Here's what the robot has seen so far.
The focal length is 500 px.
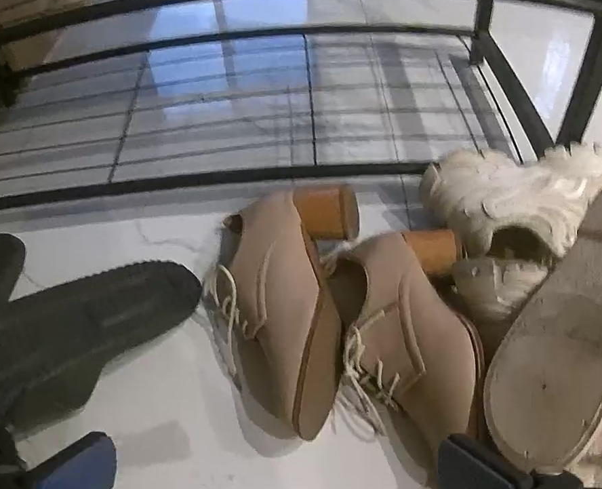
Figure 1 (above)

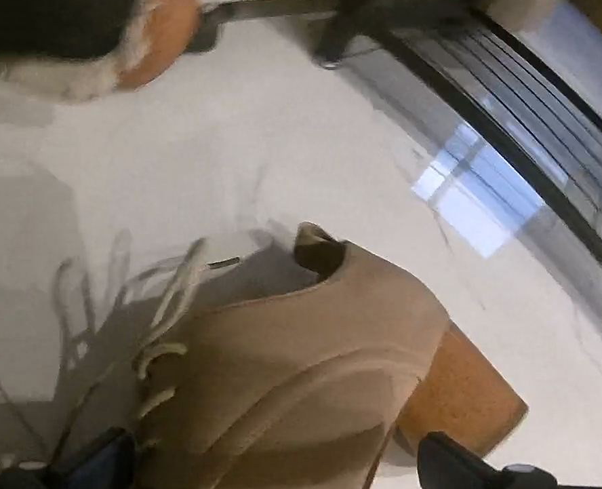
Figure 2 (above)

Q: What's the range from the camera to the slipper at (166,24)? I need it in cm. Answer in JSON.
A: {"answer_cm": 25}
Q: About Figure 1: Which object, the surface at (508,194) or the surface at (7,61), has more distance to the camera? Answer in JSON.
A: {"answer": "surface at (7,61)"}
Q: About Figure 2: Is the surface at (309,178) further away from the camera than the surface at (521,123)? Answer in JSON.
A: {"answer": false}
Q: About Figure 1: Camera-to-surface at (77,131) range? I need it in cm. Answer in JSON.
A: {"answer_cm": 67}
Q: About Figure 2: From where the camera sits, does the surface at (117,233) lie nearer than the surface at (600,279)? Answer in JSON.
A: {"answer": true}
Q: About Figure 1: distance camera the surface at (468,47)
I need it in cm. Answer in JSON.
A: {"answer_cm": 75}
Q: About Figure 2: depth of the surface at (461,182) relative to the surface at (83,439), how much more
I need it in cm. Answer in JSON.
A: {"answer_cm": 23}
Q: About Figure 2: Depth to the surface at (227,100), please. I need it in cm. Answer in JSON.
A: {"answer_cm": 34}
